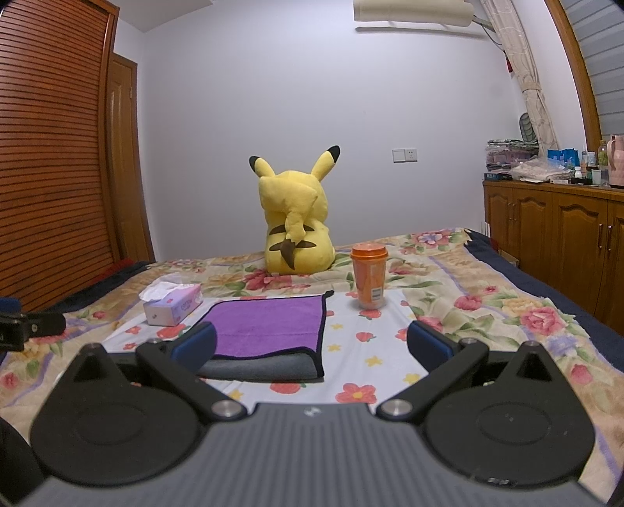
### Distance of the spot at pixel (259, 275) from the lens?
That's 103 cm.

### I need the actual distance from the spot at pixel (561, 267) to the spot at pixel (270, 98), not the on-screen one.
About 204 cm.

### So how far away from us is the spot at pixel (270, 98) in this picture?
177 cm.

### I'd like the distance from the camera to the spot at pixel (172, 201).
It's about 200 cm away.

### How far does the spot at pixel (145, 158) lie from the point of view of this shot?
Depth: 193 cm.

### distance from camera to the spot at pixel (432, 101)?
Looks like 168 cm.

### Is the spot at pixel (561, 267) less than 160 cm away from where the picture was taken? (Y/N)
Y

